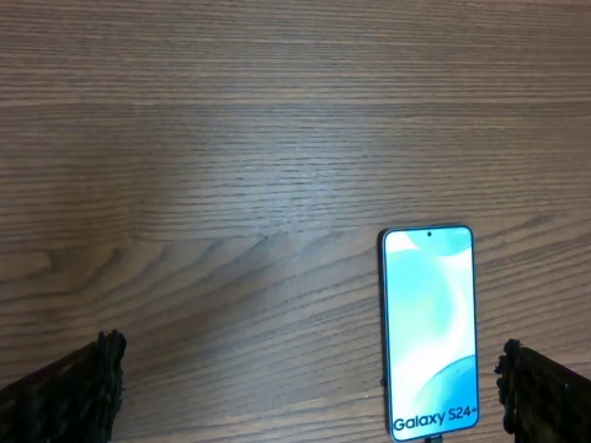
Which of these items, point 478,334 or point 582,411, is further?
point 478,334

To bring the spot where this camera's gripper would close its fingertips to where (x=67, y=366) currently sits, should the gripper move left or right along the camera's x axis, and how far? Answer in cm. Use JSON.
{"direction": "left", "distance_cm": 4.8}

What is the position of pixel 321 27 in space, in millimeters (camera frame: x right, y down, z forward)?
(19, -139, 285)

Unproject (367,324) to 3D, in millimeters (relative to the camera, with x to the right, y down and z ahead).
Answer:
(53, 75, 291)

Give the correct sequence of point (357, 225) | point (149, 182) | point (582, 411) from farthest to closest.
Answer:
point (357, 225), point (149, 182), point (582, 411)

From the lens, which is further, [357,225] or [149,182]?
[357,225]

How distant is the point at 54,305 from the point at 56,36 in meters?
0.165

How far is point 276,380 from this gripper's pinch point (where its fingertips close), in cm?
19.8

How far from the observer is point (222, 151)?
27.1 cm

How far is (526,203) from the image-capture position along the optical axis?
321mm

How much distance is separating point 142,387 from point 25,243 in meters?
0.114

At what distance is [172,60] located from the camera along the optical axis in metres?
0.264

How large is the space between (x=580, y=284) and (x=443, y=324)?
0.142 meters

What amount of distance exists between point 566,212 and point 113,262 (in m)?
0.356

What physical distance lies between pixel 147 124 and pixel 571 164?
0.340 meters

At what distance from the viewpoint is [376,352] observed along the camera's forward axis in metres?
0.293

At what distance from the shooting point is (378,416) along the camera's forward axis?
0.963 ft

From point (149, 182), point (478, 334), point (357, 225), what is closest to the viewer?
point (149, 182)

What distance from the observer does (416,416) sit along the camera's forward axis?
29.2cm

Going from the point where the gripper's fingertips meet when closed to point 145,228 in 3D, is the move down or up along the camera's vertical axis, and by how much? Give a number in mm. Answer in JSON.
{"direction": "up", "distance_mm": 30}

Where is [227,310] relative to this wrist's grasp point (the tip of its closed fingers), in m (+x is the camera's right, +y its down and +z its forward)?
(-0.049, 0.026, 0.176)

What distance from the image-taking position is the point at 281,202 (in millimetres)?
279

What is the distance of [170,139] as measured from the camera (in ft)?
0.865

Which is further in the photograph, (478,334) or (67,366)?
(478,334)

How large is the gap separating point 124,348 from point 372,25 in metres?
0.282

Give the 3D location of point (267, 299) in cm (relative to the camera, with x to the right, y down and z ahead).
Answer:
(-1.9, 5.4, 27.6)

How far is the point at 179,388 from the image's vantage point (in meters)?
0.264
